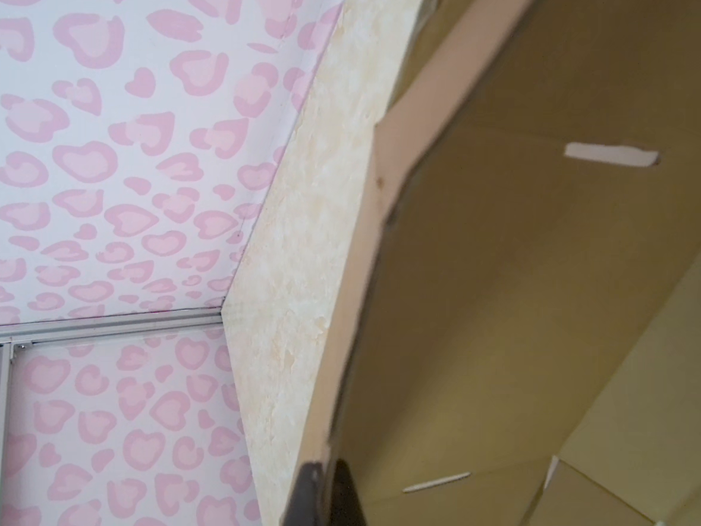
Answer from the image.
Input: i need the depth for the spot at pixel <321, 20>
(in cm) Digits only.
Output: 45.3
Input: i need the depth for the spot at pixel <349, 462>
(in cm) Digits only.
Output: 14.2
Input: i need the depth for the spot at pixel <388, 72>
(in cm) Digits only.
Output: 36.1
